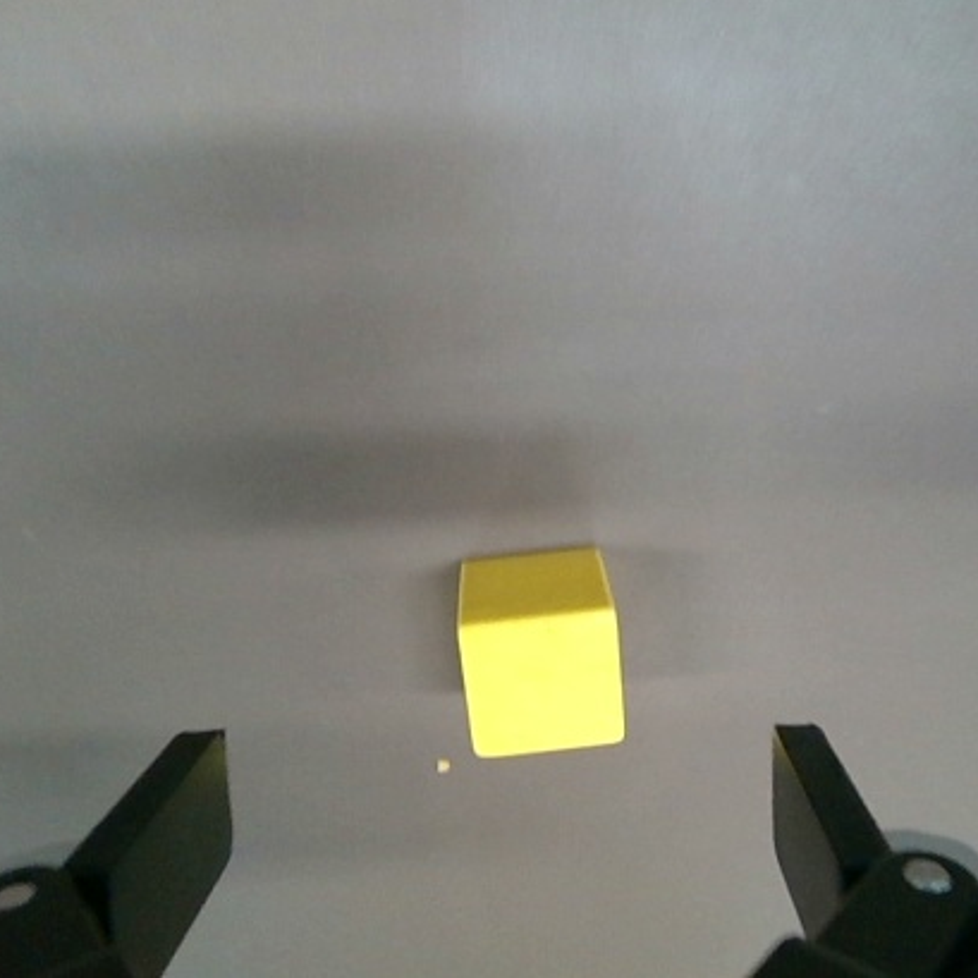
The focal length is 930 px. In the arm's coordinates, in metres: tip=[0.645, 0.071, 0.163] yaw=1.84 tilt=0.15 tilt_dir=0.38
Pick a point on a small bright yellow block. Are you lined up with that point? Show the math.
Small bright yellow block: pixel (539, 632)
Where the gripper would land: (519, 454)
Error right in the picture ≈ 0.007 m
Error up in the picture ≈ -0.043 m
Picture right, in the arm's axes = (cos(yaw), sin(yaw)) = (cos(1.84), sin(1.84)) = (-0.266, 0.964)
Picture up, in the arm's axes = (-sin(yaw), cos(yaw)) = (-0.964, -0.266)
Move = error right × picture right + error up × picture up = 0.007 × (-0.266, 0.964) + (-0.043) × (-0.964, -0.266) = (0.040, 0.018) m
New position = tip + move = (0.645, 0.071) + (0.040, 0.018) = (0.685, 0.089) m
Distance to move = √(0.040² + 0.018²) = 0.044 m
Lined up (within 0.02 m)? 0.044 ≥ 0.02, so no
